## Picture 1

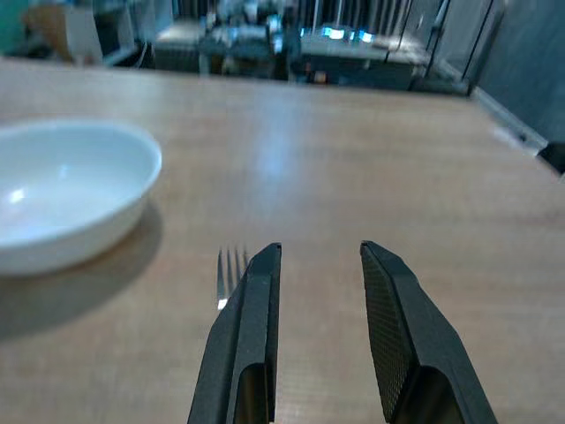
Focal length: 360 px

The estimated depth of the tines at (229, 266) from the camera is 9 in.
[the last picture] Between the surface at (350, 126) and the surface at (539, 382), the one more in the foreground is the surface at (539, 382).
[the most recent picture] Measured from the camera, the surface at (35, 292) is 8 in away.
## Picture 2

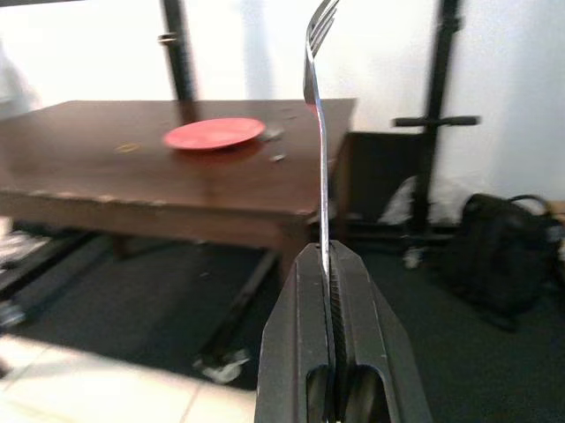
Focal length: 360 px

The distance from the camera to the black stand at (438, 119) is 41 in.
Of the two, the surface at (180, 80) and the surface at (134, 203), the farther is the surface at (180, 80).
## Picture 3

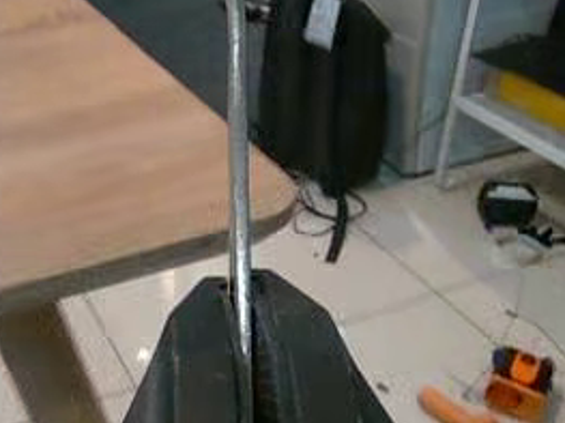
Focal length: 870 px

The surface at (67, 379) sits 19 in from the camera.
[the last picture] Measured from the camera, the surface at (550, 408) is 49 in away.
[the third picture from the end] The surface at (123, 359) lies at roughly 7 in from the camera.
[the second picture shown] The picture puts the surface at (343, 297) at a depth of 3 in.
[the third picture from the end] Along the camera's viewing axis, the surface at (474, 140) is 17 in out.
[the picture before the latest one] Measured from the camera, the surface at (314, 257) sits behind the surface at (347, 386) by 1 in.
